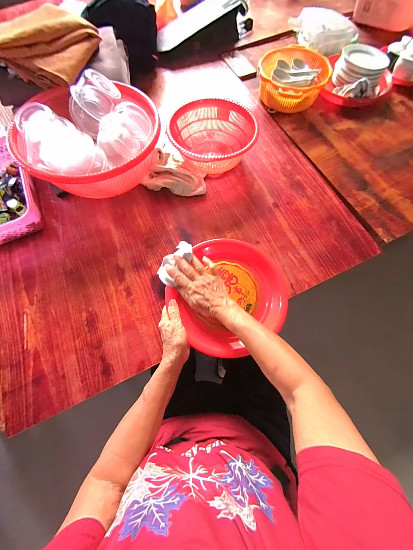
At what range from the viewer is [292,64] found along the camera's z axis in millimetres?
647

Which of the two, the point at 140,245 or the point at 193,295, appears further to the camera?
the point at 140,245

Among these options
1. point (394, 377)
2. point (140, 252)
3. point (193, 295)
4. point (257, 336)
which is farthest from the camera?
point (394, 377)

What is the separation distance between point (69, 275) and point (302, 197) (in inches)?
25.25

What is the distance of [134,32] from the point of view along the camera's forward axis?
2.220 feet

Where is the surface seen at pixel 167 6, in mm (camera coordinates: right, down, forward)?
(-163, -1111, 822)

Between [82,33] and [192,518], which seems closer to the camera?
[192,518]

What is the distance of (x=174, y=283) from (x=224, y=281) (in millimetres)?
116

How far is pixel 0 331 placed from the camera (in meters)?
0.45

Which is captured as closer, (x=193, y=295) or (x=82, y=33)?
(x=193, y=295)

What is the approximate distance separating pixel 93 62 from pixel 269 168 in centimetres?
58.6

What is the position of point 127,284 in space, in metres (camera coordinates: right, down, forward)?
(-0.190, 0.024, 0.478)

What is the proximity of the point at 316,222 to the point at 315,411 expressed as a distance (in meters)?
0.45

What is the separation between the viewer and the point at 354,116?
25.11 inches

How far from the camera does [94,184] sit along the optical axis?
1.654 ft

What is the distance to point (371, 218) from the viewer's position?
517 mm

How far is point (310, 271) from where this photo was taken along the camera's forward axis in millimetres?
479

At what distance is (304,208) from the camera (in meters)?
0.53

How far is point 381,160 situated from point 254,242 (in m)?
0.47

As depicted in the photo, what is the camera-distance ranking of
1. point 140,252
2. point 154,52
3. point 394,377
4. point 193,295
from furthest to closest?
point 394,377 > point 154,52 > point 140,252 > point 193,295

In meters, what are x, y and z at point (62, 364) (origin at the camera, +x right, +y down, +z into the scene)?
(-0.308, 0.192, 0.426)

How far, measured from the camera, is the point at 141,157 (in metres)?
0.46

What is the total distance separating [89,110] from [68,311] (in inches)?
19.66
